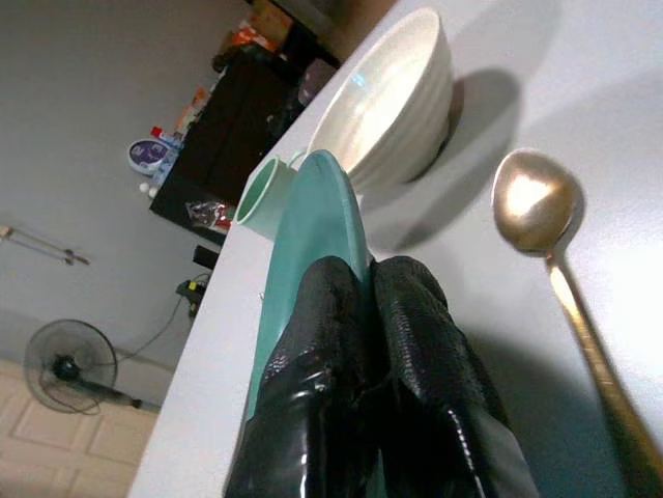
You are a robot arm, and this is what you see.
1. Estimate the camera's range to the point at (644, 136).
17.3 cm.
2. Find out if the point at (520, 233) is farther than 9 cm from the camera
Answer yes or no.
Yes.
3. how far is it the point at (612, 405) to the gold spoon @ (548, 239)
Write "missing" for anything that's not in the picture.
7.3 cm.
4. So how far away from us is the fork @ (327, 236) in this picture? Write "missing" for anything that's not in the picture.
missing
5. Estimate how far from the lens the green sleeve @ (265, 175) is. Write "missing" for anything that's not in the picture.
missing
